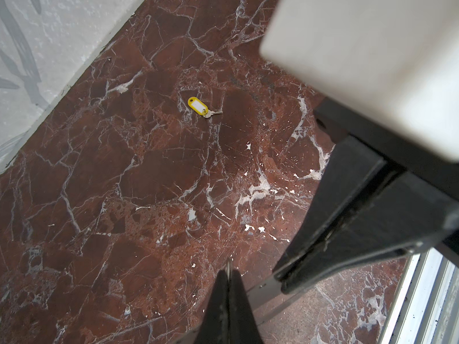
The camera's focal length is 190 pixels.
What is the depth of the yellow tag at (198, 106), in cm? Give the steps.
Physical span: about 5.1 cm
Edges: (188, 98), (207, 113)
Span in pixels = sqrt((207 - 188)^2 + (113 - 98)^2) = 24 px
Distance from the camera = focal length * physical span / span in pixels = 190 * 5.1 / 24 = 40.4 cm
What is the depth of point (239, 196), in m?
0.35
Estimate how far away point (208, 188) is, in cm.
35.3
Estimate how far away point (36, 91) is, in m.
0.40
